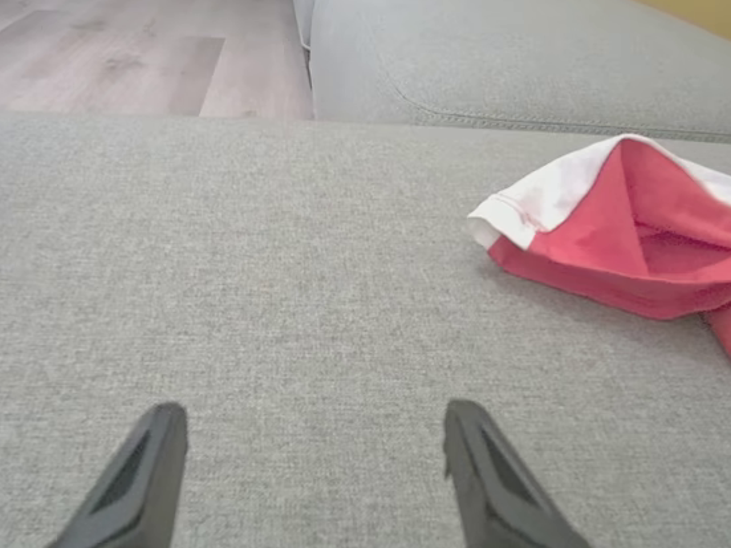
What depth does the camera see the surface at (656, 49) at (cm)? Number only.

79

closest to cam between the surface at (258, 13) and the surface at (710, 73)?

surface at (710, 73)

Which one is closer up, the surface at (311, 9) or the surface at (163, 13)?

surface at (311, 9)

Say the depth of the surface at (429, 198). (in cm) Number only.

31

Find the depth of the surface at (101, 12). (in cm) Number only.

248

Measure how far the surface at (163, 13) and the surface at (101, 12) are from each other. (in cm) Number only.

23

